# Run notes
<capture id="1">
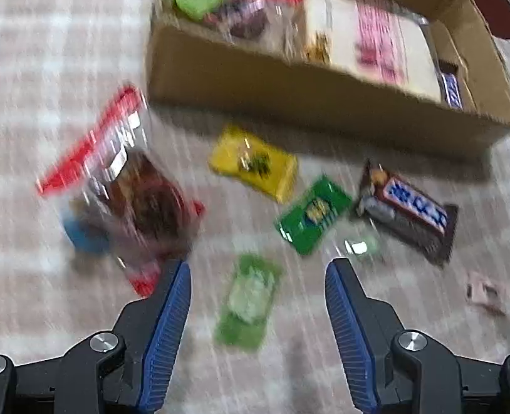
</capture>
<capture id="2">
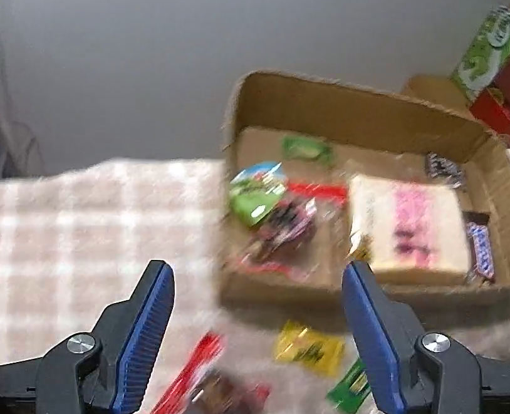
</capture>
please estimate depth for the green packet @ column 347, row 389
23.8 cm.
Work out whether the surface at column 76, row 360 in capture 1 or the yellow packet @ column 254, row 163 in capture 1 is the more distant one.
The yellow packet @ column 254, row 163 in capture 1.
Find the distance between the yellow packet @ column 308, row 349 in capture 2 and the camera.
24.5 cm.
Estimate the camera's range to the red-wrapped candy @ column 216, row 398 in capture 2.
18.5 cm.
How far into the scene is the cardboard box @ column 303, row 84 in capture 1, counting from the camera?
18.8 cm.
